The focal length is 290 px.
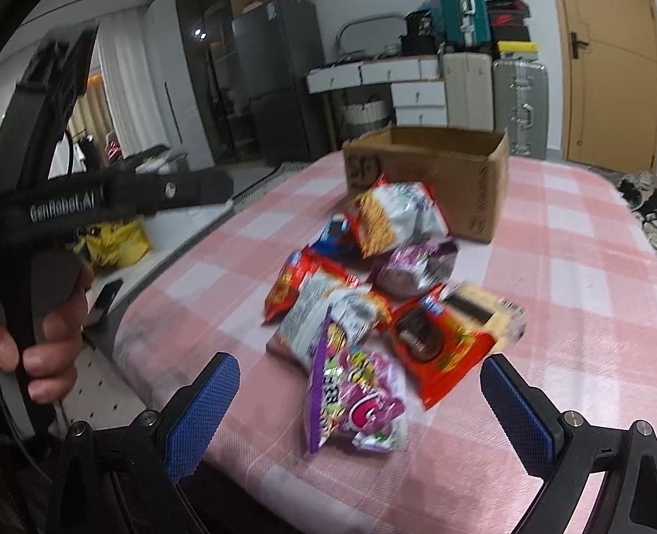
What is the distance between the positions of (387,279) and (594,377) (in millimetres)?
197

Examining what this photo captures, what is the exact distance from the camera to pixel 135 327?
32.0cm

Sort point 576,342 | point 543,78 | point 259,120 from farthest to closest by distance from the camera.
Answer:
1. point 259,120
2. point 543,78
3. point 576,342

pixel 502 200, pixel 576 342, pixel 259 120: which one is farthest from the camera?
pixel 259 120

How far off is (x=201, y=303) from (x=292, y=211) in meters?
0.227

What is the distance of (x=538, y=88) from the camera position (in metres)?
1.130

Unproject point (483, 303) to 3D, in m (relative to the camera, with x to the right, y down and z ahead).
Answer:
(0.127, 0.030, 0.216)

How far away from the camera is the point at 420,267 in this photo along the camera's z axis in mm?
230

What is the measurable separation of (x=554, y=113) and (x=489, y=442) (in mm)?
2433

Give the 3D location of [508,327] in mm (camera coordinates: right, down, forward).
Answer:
(139, 47, 193)

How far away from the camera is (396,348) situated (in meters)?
0.206

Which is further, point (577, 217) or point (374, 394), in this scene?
point (577, 217)

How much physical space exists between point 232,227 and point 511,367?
0.483 m

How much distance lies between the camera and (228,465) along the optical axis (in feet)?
0.546

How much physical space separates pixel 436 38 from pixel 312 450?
6.899ft

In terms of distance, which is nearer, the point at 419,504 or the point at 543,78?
the point at 419,504

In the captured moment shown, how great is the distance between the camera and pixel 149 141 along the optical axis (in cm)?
286.8

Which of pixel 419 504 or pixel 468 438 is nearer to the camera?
pixel 419 504

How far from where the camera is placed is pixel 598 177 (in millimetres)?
396

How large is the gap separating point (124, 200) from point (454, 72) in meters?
1.914

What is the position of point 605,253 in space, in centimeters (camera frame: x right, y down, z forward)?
(33.3, -2.1, 23.6)

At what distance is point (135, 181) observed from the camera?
0.089 metres

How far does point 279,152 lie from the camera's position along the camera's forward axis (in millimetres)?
2398
